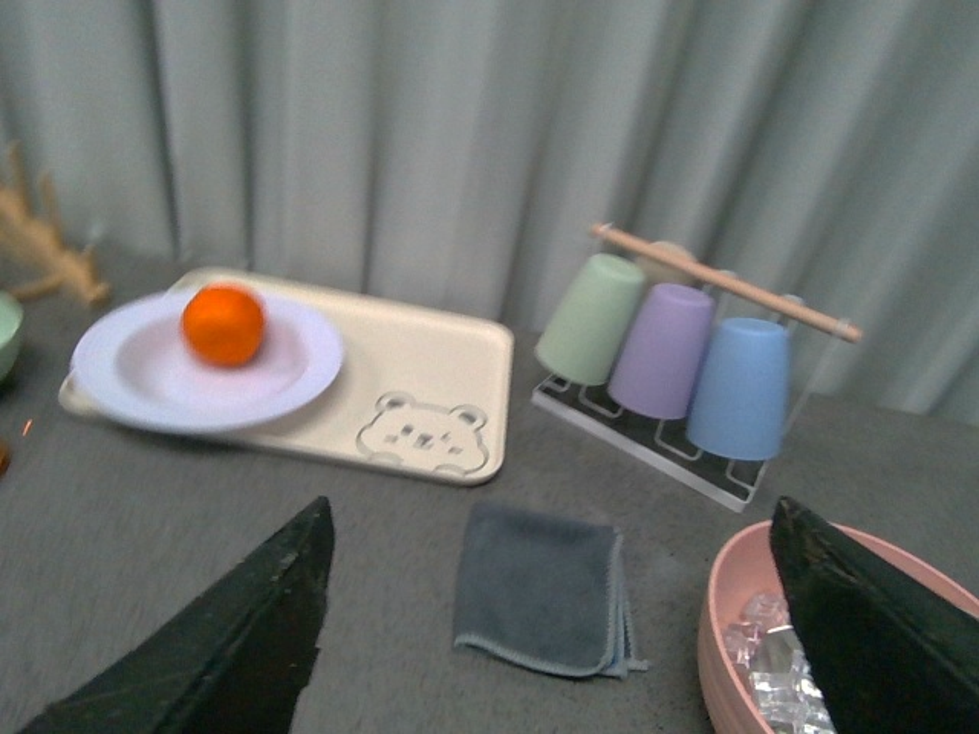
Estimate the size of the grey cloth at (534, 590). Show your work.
True size ≈ 12.3 cm
Opposite edges: (458, 574), (627, 610)
Size in pixels = √((627 − 458)² + (610 − 574)²) = 173 px
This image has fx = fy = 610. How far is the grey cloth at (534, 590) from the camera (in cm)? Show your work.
Distance = focal length × true size ÷ size in pixels = 610 × 12.3 ÷ 173 = 43.4 cm
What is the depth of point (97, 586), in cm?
38.6
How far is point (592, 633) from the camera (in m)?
0.413
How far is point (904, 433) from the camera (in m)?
0.743
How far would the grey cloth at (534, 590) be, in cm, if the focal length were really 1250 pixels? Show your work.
Distance = focal length × true size ÷ size in pixels = 1250 × 12.3 ÷ 173 = 88.9 cm
